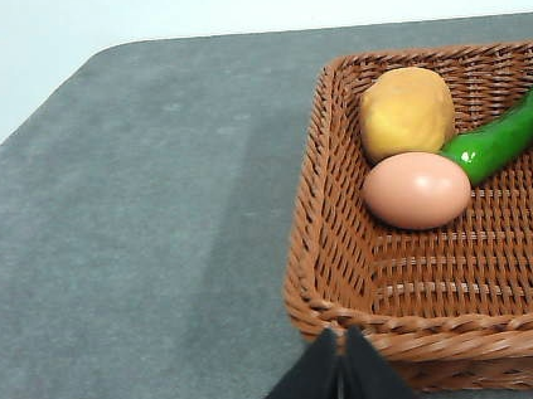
Query: To find the wicker basket at [521, 326] in a copy of this photo rotated 180 degrees, should you look on the right or left?
Result: Left.
Query: If the photo were flipped horizontally, which side would the wicker basket at [521, 326] be on, left or right?
Result: Left.
Query: Working left-to-right across the frame, which of the tan egg at [418, 189] and the green chili pepper at [514, 118] gets handled last, the tan egg at [418, 189] or the green chili pepper at [514, 118]?
Result: The green chili pepper.
Query: If you counted objects on each side of the photo's vertical midline, which side's count, left or right, would include the green chili pepper at [514, 118]?
Result: Right.
